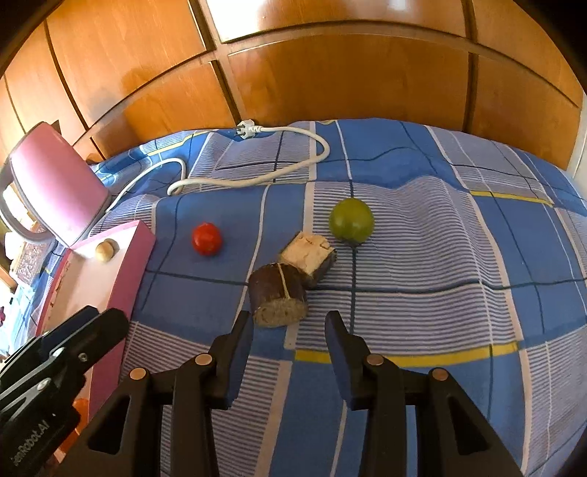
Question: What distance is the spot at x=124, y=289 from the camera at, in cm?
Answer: 15.7 cm.

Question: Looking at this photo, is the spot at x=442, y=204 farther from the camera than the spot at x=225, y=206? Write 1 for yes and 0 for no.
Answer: 0

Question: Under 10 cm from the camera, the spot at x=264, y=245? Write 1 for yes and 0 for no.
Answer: 0

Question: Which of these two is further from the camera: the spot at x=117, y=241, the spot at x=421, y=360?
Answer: The spot at x=117, y=241.

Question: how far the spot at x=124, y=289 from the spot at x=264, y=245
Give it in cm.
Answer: 13.1 cm.

